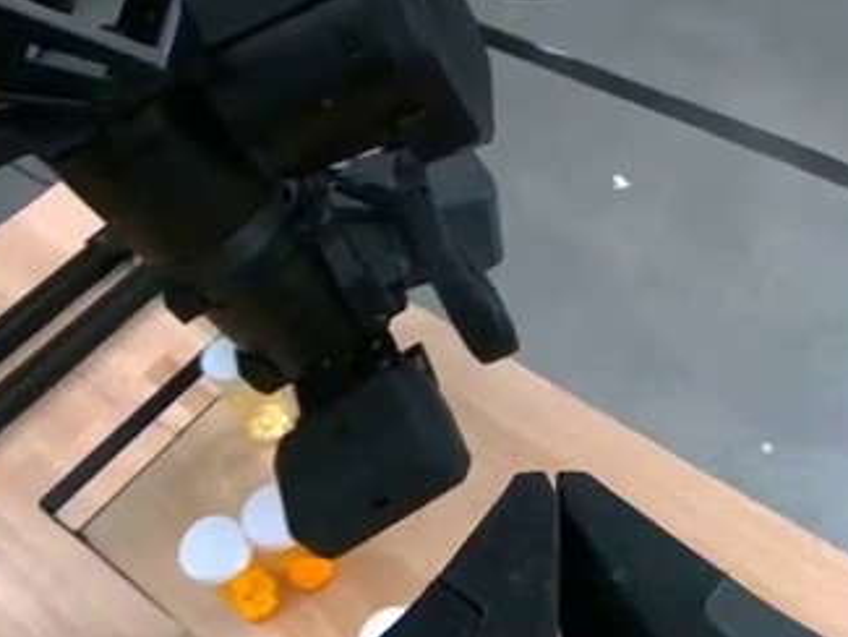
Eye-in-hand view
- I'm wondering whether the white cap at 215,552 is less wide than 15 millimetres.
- no
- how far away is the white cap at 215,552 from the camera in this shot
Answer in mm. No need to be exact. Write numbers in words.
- three hundred twenty-five millimetres
